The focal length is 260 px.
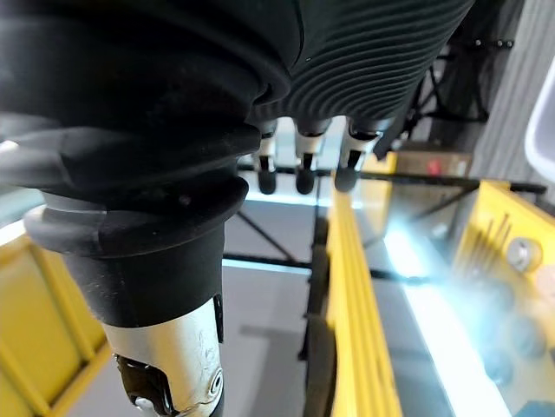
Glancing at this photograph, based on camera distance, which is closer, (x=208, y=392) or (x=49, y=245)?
(x=49, y=245)

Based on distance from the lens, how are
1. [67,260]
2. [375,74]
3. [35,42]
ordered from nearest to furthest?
[35,42]
[67,260]
[375,74]

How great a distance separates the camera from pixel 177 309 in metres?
0.07

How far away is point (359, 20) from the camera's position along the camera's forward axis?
6.5 cm

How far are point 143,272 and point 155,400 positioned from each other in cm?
4.6

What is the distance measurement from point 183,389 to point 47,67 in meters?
0.09

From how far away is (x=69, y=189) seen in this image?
48 mm

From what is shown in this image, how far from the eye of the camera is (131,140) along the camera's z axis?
0.153 feet

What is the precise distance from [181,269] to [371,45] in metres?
0.08

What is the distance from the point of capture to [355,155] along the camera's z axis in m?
0.14

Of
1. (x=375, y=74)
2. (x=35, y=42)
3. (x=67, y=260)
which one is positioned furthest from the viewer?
(x=375, y=74)

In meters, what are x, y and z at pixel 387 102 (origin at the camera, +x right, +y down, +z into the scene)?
(0.042, -0.043, 0.097)

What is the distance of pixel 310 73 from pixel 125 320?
0.294ft

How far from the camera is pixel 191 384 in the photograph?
0.08 m

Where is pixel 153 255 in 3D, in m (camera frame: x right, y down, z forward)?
(-0.028, 0.009, 0.062)

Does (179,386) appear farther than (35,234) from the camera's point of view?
Yes

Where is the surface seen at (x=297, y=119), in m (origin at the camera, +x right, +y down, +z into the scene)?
(0.010, -0.040, 0.106)

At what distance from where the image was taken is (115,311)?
0.07m

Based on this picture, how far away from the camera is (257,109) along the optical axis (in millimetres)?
99

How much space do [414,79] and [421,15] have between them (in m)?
0.03

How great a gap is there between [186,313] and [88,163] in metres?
0.05

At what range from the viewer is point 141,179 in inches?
1.93

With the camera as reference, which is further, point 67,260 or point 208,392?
point 208,392
